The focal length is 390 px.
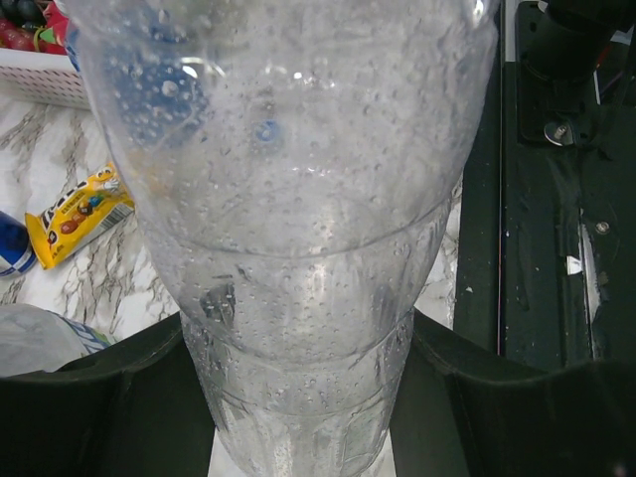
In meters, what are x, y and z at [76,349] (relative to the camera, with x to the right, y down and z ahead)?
(-0.112, 0.049, 0.177)

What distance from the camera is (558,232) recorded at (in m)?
0.326

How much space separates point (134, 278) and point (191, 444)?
27.6 cm

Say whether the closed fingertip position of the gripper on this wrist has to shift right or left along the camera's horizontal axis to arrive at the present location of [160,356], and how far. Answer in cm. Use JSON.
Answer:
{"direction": "left", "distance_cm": 2.7}

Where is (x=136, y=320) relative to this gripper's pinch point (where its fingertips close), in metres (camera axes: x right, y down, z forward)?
(-0.148, 0.046, 0.174)

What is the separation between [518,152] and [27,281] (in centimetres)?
46.8

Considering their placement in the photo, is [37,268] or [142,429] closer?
[142,429]

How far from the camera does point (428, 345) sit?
87 millimetres

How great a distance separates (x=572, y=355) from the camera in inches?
11.18

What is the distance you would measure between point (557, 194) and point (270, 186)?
1.193 feet

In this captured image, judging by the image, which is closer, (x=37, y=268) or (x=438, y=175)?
(x=438, y=175)

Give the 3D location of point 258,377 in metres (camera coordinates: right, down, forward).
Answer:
(-0.011, 0.024, 0.071)

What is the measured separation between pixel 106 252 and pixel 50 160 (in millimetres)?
143

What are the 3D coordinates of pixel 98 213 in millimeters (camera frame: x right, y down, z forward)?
(-202, -27, 351)

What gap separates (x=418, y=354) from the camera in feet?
0.273

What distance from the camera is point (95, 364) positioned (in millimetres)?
75

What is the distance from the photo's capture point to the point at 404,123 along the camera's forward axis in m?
0.051

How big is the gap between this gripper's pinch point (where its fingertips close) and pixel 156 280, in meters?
0.234

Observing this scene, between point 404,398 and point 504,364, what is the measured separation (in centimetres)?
2.9

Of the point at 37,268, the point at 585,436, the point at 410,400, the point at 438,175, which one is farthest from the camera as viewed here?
the point at 37,268

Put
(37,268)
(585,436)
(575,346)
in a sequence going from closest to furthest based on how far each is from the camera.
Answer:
(585,436) → (575,346) → (37,268)

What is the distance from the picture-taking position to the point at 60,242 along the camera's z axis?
33.9cm

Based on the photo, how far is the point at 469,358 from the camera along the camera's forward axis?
7.9cm

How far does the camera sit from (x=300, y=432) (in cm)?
8.7

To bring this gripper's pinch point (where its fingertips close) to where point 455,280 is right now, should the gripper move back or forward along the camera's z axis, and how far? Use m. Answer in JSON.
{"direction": "forward", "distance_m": 0.167}

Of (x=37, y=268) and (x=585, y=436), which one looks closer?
(x=585, y=436)

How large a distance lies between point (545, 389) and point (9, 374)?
187 millimetres
